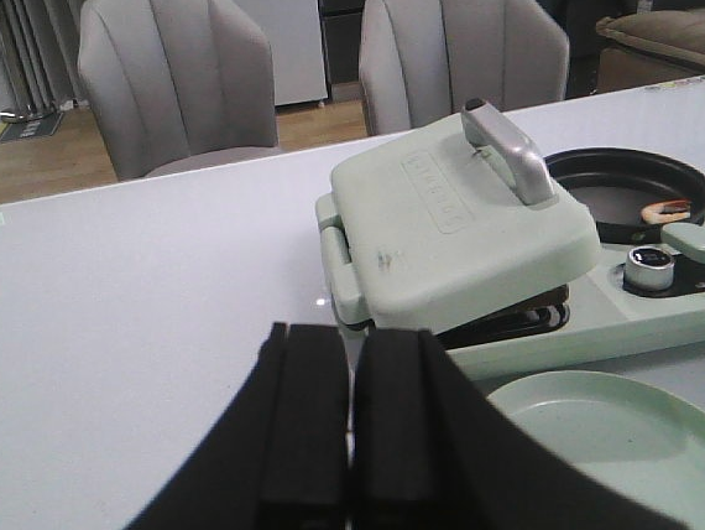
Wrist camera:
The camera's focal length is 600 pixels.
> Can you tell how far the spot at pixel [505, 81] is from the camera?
54.1 inches
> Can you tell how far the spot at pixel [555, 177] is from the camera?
25.0 inches
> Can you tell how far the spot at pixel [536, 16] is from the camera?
51.2 inches
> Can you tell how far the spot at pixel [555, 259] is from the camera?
15.6 inches
